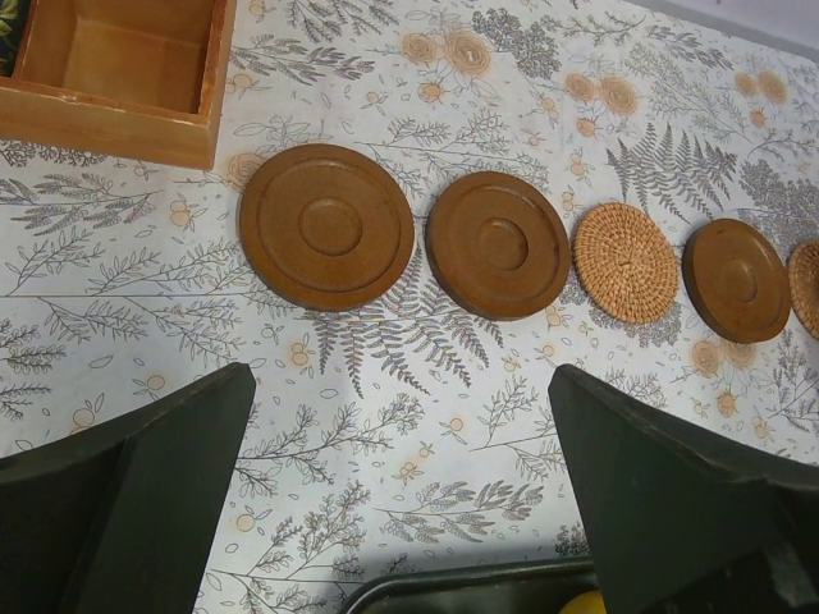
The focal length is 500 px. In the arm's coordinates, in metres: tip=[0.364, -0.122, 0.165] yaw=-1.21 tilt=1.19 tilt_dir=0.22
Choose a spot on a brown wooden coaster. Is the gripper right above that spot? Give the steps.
Brown wooden coaster: pixel (325, 218)
Where the gripper would land: (317, 417)
Offset right in the image ≈ -0.002 m
Offset up in the image ≈ 0.122 m
Image right, in the arm's axes = (cos(yaw), sin(yaw)) = (cos(-1.21), sin(-1.21)) = (0.353, -0.936)
Image up, in the arm's axes = (-sin(yaw), cos(yaw)) = (0.936, 0.353)
Move = offset right * image right + offset up * image up = -0.002 * (0.353, -0.936) + 0.122 * (0.936, 0.353) = (0.113, 0.045) m
Target = tip + move = (0.364, -0.122) + (0.113, 0.045) = (0.477, -0.077) m
Length of the move = sqrt(0.113^2 + 0.045^2) = 0.122 m
Lined up (within 0.02 m)? 0.122 >= 0.02, so no
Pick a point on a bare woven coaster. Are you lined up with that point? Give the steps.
Bare woven coaster: pixel (623, 256)
Where the gripper would land: (317, 417)
Offset right in the image ≈ 0.229 m
Offset up in the image ≈ 0.127 m
Image right, in the arm's axes = (cos(yaw), sin(yaw)) = (cos(-1.21), sin(-1.21)) = (0.353, -0.936)
Image up, in the arm's axes = (-sin(yaw), cos(yaw)) = (0.936, 0.353)
Move = offset right * image right + offset up * image up = 0.229 * (0.353, -0.936) + 0.127 * (0.936, 0.353) = (0.200, -0.170) m
Target = tip + move = (0.364, -0.122) + (0.200, -0.170) = (0.564, -0.292) m
Length of the move = sqrt(0.200^2 + (-0.170)^2) = 0.262 m
Lined up (within 0.02 m)? 0.262 >= 0.02, so no
